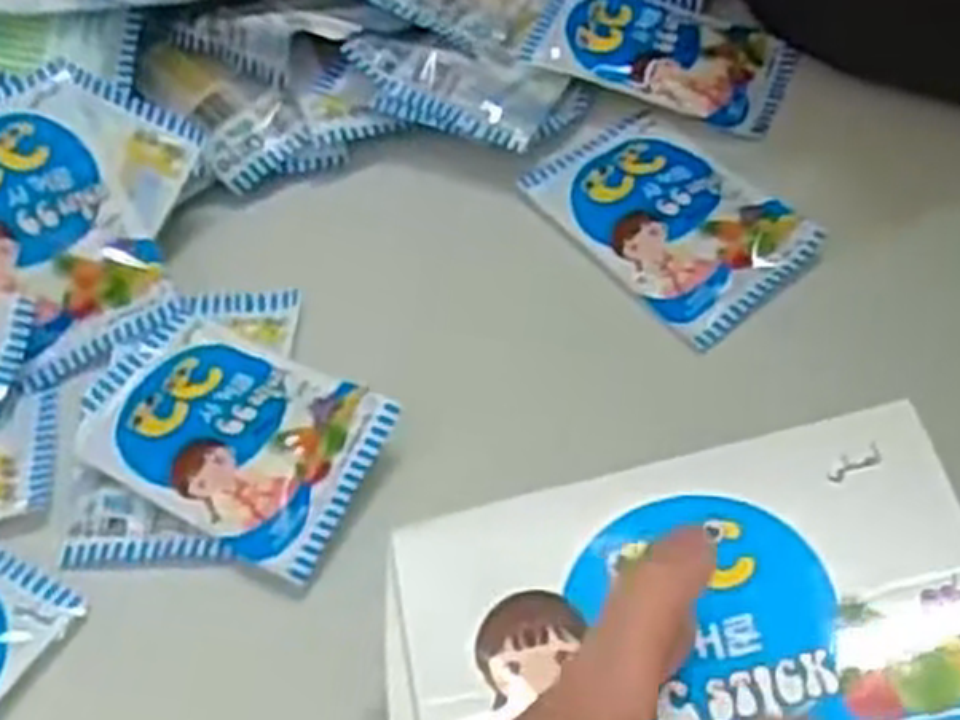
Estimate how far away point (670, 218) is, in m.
0.464
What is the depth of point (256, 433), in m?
0.409
